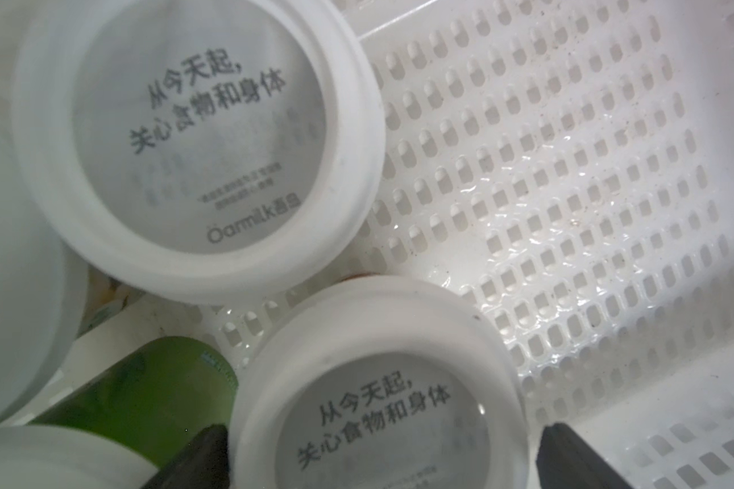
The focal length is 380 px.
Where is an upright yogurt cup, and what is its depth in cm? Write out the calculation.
Location: (381, 480)
Opposite edges: (231, 423), (527, 423)
Size in pixels = 527 - 231 = 296 px
Physical size: about 6.7 cm
Distance from the camera = focal length * physical size / size in pixels = 380 * 6.7 / 296 = 8.6 cm
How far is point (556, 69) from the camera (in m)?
0.160
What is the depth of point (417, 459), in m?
0.092
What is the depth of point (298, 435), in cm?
8.3
